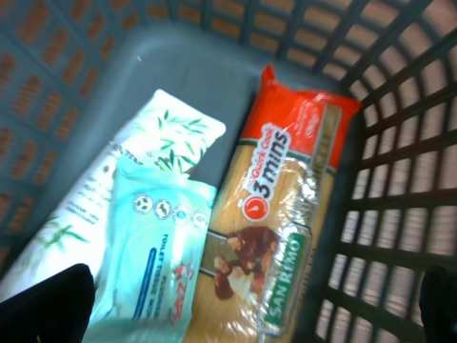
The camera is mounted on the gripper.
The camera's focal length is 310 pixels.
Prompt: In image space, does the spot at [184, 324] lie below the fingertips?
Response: yes

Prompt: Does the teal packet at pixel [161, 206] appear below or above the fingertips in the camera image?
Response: above

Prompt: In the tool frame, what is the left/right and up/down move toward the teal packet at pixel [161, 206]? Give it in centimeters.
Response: 6.6 to the left / 4.9 down

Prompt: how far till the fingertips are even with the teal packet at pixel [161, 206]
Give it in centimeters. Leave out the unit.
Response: 12.1

